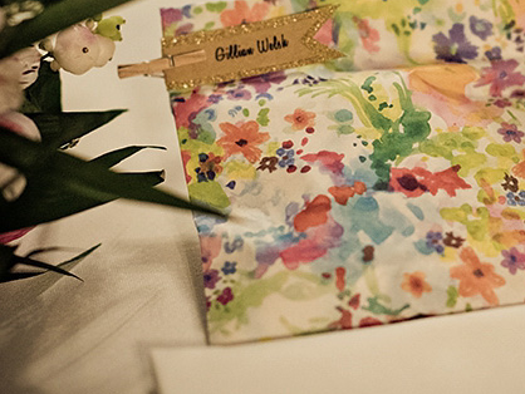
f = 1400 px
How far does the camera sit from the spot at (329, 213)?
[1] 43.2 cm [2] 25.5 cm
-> 1
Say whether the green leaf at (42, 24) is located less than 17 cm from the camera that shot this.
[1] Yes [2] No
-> 2
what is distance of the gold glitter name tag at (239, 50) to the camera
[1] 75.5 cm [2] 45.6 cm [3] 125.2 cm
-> 2
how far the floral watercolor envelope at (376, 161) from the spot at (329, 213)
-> 2.4 cm
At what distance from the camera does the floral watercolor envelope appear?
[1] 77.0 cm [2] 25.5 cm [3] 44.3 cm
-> 3
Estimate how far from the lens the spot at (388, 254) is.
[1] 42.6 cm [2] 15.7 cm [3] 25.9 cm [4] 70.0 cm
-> 1
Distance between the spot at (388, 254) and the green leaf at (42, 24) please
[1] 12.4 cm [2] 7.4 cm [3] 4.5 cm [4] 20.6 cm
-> 1
